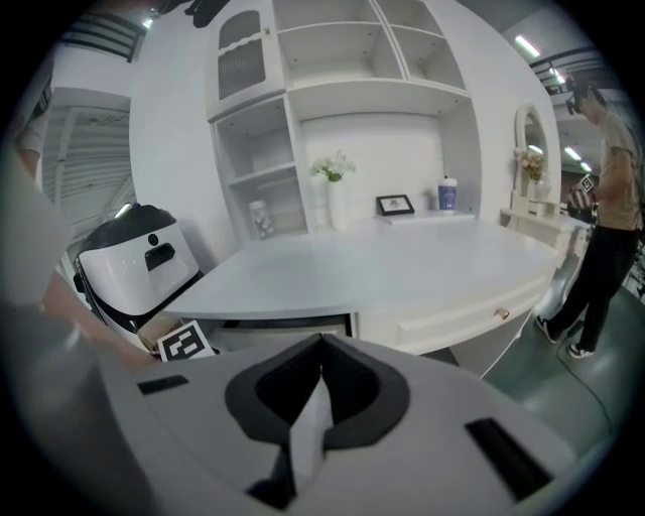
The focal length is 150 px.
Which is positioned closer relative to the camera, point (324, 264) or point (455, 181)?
point (324, 264)

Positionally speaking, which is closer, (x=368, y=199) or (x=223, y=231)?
(x=368, y=199)

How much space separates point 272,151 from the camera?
2.007 ft

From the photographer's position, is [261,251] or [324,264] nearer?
[324,264]

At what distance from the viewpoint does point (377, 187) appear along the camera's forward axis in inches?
26.43

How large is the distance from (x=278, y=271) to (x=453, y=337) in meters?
0.37

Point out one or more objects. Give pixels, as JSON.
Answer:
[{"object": "person", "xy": [609, 201]}]

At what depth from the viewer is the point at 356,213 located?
72.2 cm

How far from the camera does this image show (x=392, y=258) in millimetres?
286

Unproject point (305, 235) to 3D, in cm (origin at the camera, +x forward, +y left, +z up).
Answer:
(55.1, 7.2, 8.4)

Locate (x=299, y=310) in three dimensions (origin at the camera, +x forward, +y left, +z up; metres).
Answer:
(0.193, 0.034, -0.070)

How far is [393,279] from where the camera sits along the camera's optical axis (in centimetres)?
22.1

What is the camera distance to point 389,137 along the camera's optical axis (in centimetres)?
57.4

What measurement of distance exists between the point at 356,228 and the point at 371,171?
1.070 ft

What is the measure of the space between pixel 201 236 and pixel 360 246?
0.97 m

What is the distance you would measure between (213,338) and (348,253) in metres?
0.41

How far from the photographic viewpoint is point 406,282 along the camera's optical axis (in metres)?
0.21

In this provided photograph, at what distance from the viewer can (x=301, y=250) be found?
1.335 ft
